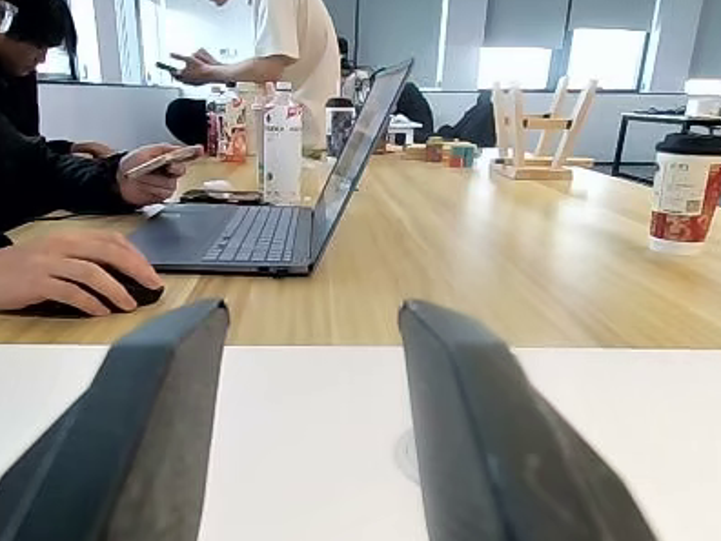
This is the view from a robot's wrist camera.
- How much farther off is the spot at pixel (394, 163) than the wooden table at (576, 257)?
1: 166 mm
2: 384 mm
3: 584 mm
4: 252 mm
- 3
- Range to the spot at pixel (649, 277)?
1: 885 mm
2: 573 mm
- 2
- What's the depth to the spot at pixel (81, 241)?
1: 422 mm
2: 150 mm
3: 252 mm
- 1
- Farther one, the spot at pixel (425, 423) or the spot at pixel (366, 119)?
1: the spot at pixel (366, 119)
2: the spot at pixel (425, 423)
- 1
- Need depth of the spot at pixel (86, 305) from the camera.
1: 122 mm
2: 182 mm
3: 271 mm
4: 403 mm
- 4
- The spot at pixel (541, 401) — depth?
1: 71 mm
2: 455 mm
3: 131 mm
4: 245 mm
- 1
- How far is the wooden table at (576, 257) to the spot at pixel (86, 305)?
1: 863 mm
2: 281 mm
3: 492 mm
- 3
